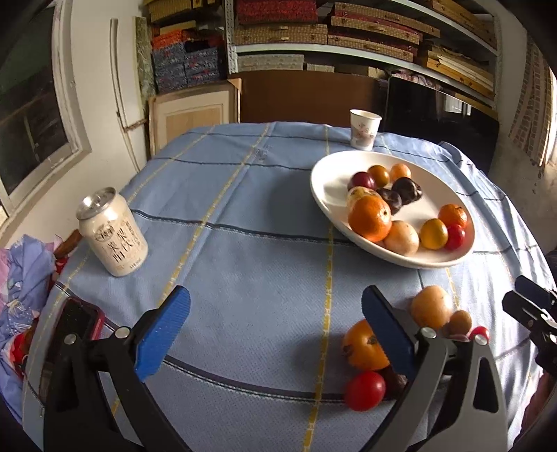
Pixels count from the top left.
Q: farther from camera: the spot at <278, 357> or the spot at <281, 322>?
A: The spot at <281, 322>
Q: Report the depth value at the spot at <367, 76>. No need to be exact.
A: 95 cm
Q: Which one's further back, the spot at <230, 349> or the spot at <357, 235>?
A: The spot at <357, 235>
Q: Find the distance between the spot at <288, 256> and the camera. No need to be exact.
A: 23 cm
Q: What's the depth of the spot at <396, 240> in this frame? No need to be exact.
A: 20 cm
